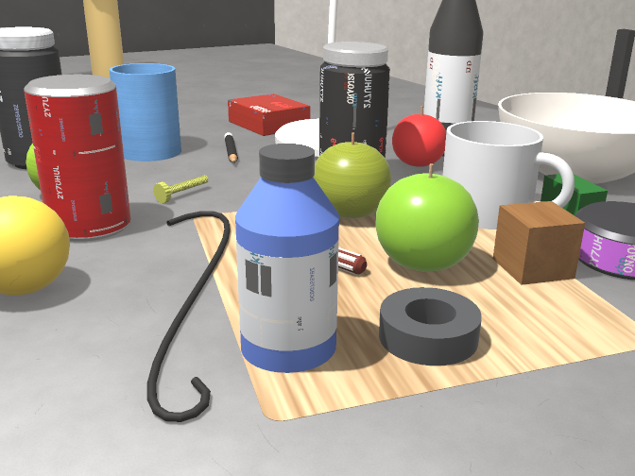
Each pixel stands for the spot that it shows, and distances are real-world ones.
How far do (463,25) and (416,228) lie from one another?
35.1 centimetres

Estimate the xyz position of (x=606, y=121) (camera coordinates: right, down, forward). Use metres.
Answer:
(0.340, -0.137, 0.781)

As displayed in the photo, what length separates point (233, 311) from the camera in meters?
0.46

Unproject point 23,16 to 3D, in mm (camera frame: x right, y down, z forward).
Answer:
(-541, -408, 1285)

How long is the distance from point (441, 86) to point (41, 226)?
1.542 feet

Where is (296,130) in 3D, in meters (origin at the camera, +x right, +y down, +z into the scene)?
(-0.025, -0.127, 0.809)

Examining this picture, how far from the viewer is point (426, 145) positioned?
2.345 feet

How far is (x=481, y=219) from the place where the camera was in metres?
0.58

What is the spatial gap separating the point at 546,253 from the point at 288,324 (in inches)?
8.47

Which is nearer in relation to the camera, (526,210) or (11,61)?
(526,210)

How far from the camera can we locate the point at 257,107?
86.4 cm

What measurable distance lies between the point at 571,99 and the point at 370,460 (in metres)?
0.61

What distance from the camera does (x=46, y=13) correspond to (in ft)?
4.28

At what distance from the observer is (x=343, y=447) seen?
335mm

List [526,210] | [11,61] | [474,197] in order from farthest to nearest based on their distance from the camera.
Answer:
[11,61] → [474,197] → [526,210]

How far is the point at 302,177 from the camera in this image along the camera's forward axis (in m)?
0.36

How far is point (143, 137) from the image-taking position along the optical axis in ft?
2.43

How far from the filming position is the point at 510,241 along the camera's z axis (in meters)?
0.50

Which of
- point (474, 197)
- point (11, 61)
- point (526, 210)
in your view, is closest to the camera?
point (526, 210)

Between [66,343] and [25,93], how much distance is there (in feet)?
0.68

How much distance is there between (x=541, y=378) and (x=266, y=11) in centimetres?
132.1
